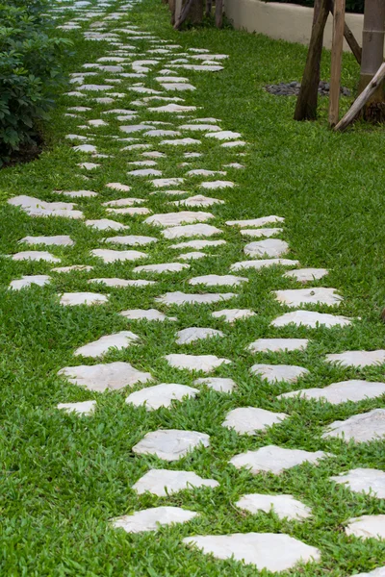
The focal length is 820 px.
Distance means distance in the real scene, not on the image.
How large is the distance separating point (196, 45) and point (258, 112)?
464cm

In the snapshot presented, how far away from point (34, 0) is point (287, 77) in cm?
335

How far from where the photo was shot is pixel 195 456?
108 inches

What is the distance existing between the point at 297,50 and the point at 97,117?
4.47 m

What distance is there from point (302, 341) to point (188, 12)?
11.5 meters

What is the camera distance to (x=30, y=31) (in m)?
7.15

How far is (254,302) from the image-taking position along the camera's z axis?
4.09 m

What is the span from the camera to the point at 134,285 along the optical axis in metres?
4.34

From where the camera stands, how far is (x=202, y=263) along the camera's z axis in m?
4.66

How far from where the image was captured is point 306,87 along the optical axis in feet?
25.5

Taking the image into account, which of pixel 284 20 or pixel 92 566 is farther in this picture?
pixel 284 20

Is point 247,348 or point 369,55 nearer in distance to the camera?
point 247,348

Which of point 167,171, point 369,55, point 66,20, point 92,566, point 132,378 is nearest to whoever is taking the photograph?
point 92,566

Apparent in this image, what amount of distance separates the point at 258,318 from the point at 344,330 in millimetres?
411

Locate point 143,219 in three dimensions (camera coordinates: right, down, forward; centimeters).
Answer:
(-33, -46, 548)

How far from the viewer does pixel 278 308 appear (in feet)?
13.3

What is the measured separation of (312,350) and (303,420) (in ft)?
2.04

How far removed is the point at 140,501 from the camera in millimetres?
2508

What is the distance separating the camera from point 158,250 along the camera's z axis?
4.91 metres

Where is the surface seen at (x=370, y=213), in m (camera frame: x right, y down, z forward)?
(1.16, -0.49, 5.33)

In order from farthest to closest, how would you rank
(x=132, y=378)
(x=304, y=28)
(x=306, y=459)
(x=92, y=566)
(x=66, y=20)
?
(x=66, y=20) > (x=304, y=28) > (x=132, y=378) > (x=306, y=459) > (x=92, y=566)

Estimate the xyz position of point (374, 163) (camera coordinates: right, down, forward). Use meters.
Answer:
(1.45, -1.00, 6.52)

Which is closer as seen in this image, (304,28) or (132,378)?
(132,378)
